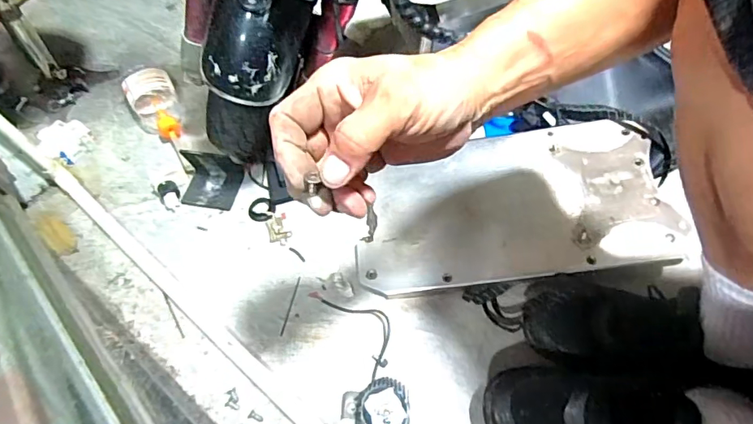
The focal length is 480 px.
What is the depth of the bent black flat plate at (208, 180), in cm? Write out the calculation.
Edges: (181, 149), (229, 210)
Physical span ~ 11.7 cm
Span in pixels = sqrt((229 - 181)**2 + (210 - 149)**2) = 78 px
Distance from the camera = focal length * physical span / span in pixels = 480 * 11.7 / 78 = 72.0 cm
